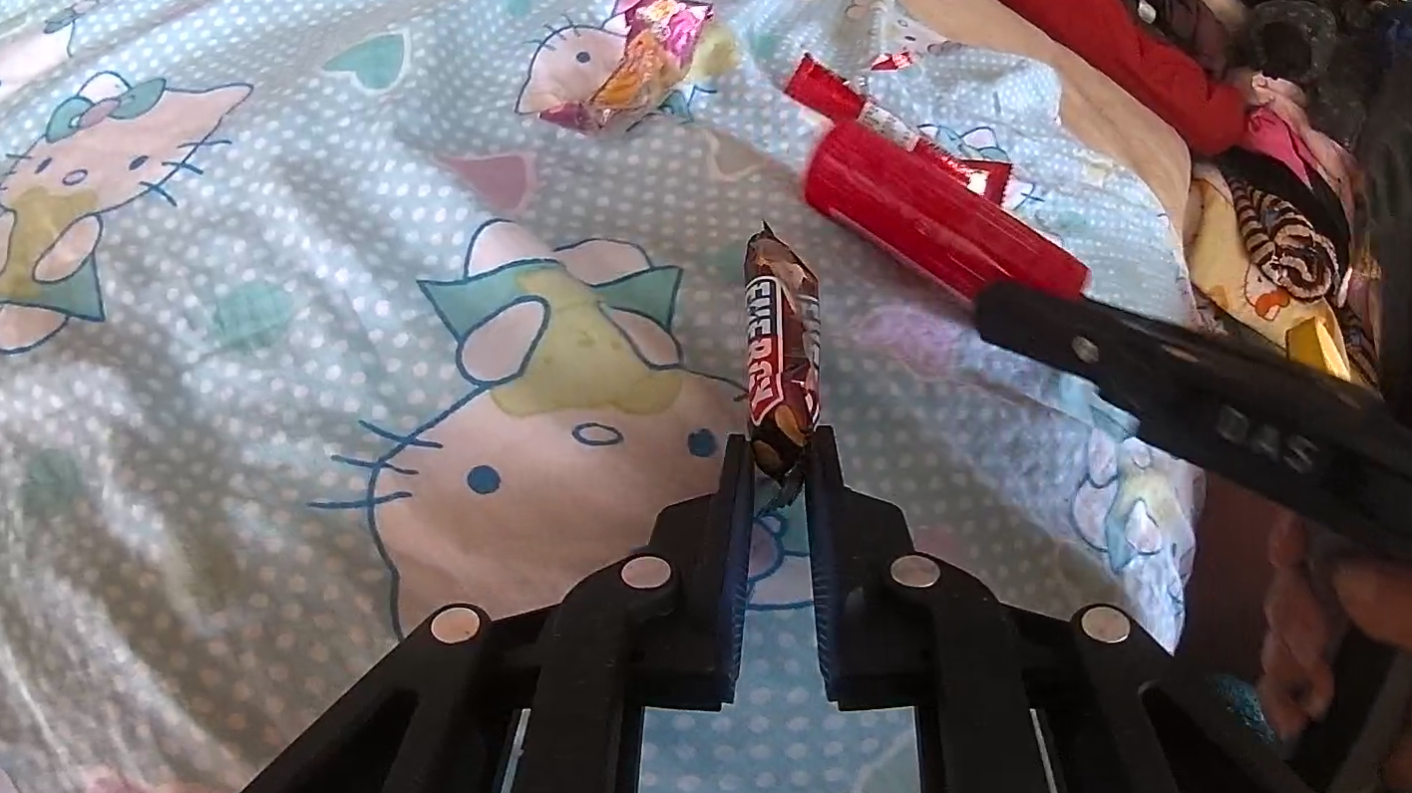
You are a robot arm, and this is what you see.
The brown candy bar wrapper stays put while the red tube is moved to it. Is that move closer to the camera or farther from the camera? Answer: Closer.
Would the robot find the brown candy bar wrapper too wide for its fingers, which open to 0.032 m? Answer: No.
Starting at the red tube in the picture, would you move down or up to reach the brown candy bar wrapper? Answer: Down.
